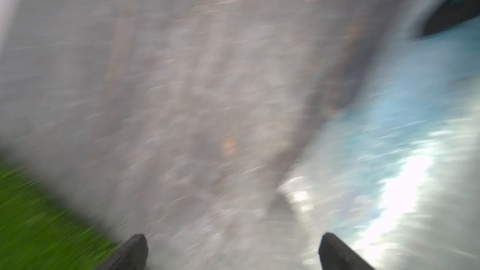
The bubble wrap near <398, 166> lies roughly 18.5 cm from the fingertips.
